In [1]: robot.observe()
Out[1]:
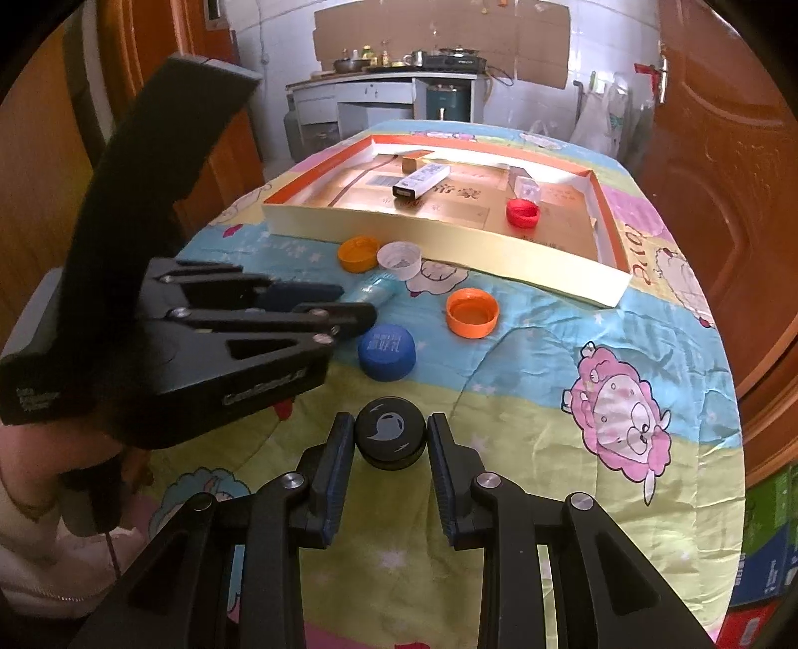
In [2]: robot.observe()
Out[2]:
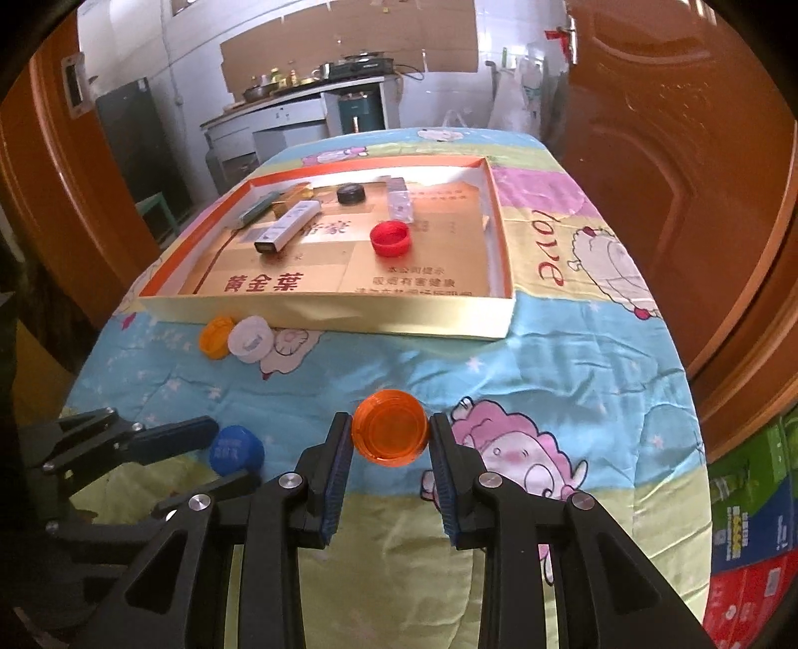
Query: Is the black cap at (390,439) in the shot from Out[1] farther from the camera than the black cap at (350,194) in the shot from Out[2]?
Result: nope
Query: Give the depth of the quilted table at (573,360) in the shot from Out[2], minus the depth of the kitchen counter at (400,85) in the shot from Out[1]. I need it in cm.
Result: -109.3 centimetres
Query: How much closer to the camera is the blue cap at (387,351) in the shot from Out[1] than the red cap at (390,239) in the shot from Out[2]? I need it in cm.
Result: 7.6 centimetres
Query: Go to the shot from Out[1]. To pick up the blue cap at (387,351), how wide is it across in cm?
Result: 3.0 centimetres
